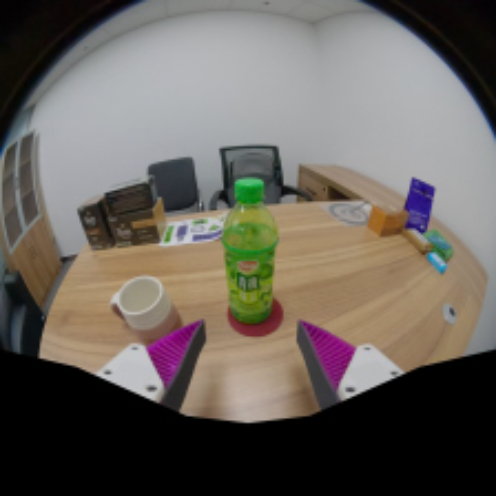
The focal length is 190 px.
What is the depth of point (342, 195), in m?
1.067
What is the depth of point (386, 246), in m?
0.438
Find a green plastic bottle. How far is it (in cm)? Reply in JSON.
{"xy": [251, 235], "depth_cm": 20.5}
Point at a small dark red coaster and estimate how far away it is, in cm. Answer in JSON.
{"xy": [275, 322], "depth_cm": 28.0}
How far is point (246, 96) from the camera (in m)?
1.228
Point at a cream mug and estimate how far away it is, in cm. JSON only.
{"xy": [142, 302], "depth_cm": 26.7}
